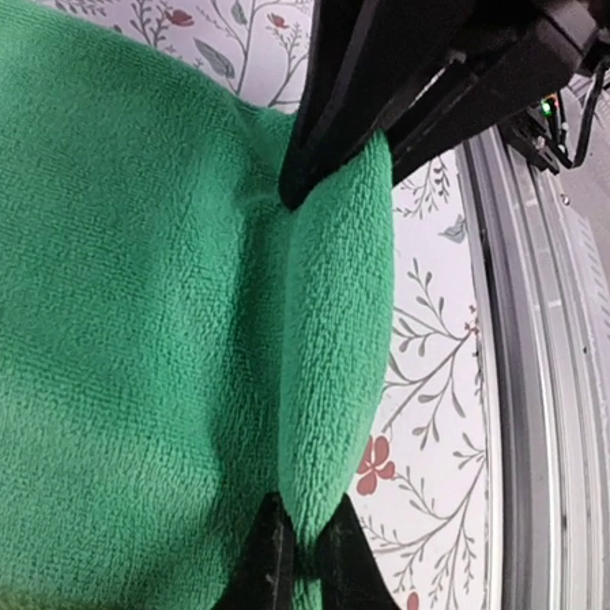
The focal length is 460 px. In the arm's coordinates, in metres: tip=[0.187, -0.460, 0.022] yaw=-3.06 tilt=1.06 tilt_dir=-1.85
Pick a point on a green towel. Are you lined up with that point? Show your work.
Green towel: pixel (125, 347)
Spot straight below the gripper: (287, 511)
Gap right in the picture ~ -0.043 m
Gap up in the picture ~ 0.032 m
Picture right, in the arm's axes = (cos(yaw), sin(yaw)) = (cos(-3.06), sin(-3.06)) = (-0.997, -0.082)
Picture up, in the arm's axes = (-sin(yaw), cos(yaw)) = (0.082, -0.997)
Move = gap right * picture right + gap up * picture up = -0.043 * (-0.997, -0.082) + 0.032 * (0.082, -0.997) = (0.045, -0.028) m
Goal = tip + move = (0.187, -0.460) + (0.045, -0.028) = (0.232, -0.488) m
Distance to move = sqrt(0.045**2 + (-0.028)**2) = 0.053 m
Lined up (within 0.02 m)? 0.053 >= 0.02, so no
